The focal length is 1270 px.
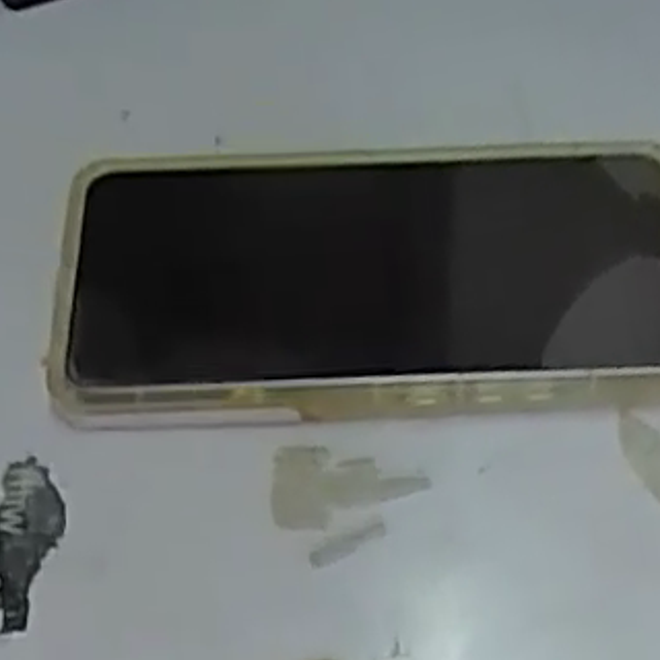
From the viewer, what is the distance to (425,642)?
282mm

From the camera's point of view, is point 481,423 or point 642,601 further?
point 481,423

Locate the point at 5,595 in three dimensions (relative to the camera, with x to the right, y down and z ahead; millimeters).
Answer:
(-76, 62, 297)

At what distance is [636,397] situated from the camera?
31.6cm

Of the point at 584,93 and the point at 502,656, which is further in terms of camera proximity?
the point at 584,93

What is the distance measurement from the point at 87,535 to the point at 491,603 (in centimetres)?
9.8

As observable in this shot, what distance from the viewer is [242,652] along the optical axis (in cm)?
28.4

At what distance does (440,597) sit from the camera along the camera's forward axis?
0.949 feet

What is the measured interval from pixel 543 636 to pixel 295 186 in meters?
0.149

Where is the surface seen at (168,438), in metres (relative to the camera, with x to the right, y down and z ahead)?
(-0.040, 0.027, 0.318)

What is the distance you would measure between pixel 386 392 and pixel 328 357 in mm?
17

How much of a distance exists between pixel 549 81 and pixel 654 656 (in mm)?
240

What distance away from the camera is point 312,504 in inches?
12.09

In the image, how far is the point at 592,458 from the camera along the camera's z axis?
31.3cm

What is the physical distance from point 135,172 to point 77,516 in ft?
0.339

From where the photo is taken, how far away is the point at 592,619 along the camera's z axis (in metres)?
0.285

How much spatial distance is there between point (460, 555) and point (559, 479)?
3.3cm

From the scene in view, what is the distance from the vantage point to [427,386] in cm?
31.4

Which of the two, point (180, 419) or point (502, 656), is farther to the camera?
point (180, 419)

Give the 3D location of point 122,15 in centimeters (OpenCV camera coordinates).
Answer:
(-7.0, -10.6, 45.1)

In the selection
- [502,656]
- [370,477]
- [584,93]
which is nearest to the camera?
[502,656]

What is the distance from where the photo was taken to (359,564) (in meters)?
0.297

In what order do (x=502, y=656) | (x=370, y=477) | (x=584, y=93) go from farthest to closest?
(x=584, y=93)
(x=370, y=477)
(x=502, y=656)
